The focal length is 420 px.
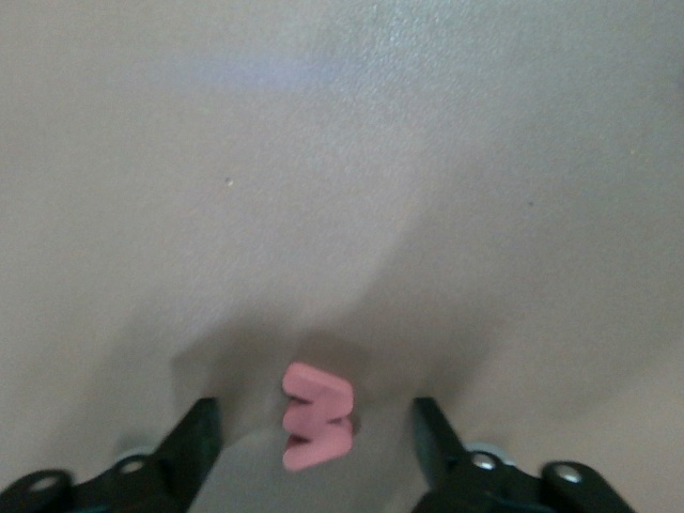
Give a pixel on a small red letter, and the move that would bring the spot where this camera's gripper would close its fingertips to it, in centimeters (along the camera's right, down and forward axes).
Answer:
[317,417], offset (0.2, -0.7, -2.6)

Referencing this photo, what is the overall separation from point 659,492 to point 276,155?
18.0 cm

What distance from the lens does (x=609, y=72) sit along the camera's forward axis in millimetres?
130

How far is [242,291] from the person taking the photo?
5.56 inches

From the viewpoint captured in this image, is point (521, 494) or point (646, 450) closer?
point (521, 494)

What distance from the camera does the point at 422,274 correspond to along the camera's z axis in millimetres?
139

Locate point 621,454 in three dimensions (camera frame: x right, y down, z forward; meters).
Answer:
(0.099, 0.070, 0.146)

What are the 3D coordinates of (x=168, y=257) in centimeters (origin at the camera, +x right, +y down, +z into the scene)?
(-6.0, 0.0, 14.0)

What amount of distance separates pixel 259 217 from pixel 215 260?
0.069 ft

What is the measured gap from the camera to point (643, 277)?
138 mm

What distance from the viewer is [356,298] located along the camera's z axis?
0.141 m

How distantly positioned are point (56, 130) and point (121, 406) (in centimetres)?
9.8

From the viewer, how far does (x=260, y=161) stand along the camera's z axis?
136 mm

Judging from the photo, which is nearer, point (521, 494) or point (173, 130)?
point (521, 494)

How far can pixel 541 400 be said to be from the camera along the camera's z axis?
0.473ft

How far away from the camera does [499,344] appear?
0.465 feet

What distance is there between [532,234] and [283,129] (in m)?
0.089
